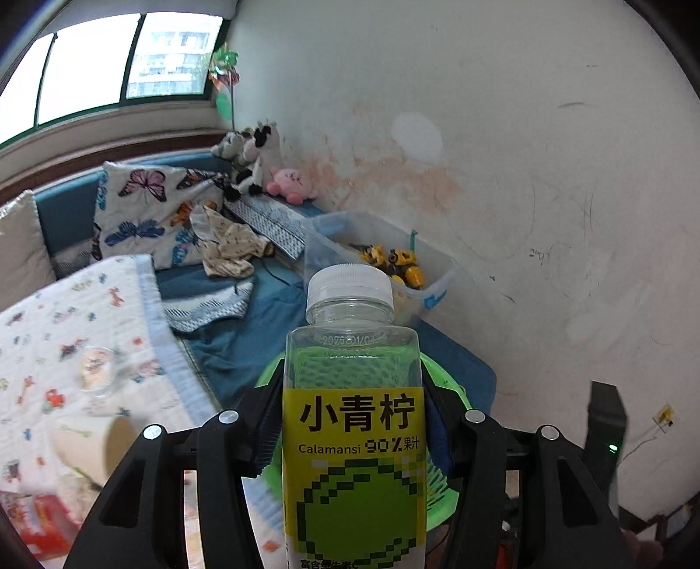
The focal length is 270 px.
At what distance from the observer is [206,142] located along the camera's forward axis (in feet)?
3.92

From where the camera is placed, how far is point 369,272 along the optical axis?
11.8cm

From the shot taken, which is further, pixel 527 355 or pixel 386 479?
pixel 527 355

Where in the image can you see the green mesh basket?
(442, 489)

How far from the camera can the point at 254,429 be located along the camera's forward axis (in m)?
0.07

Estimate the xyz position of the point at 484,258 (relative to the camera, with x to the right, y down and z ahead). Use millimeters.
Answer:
(424, -124, 760)

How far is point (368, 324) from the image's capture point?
102 mm

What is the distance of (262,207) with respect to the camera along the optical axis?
1.03 meters

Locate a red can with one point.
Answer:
(39, 521)

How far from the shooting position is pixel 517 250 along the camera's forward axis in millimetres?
684

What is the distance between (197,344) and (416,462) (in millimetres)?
701

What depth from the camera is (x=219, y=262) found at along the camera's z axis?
890 mm

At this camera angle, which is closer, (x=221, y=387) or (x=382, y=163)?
(x=221, y=387)

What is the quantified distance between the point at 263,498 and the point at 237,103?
166.9 cm

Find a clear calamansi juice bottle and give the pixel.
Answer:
[354, 443]

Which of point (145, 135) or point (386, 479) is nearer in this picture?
point (386, 479)

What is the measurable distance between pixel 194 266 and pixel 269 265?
29.3 cm

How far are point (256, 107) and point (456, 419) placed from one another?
1.59m

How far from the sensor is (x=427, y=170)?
777 millimetres

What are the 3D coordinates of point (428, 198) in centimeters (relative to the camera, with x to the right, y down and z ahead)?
(26.1, -32.6, 81.1)
